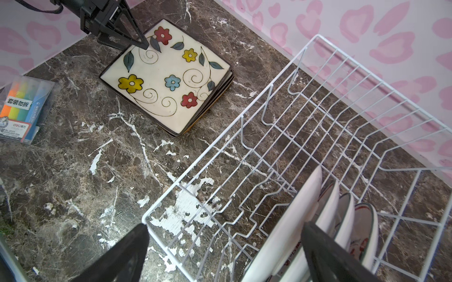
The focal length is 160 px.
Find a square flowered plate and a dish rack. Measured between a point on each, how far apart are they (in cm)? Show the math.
Square flowered plate: at (173, 78), depth ~ 36.6 cm
Dish rack: at (229, 208), depth ~ 32.5 cm
Gap across the image ~ 29.5 cm
Depth gap = 36.6 - 32.5 = 4.1 cm
Straight-line distance = sqrt(gap across the image**2 + depth gap**2) = sqrt(29.5**2 + 4.1**2) = 29.8 cm
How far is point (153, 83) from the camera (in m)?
0.36
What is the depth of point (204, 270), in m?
0.29
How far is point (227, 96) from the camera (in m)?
0.40
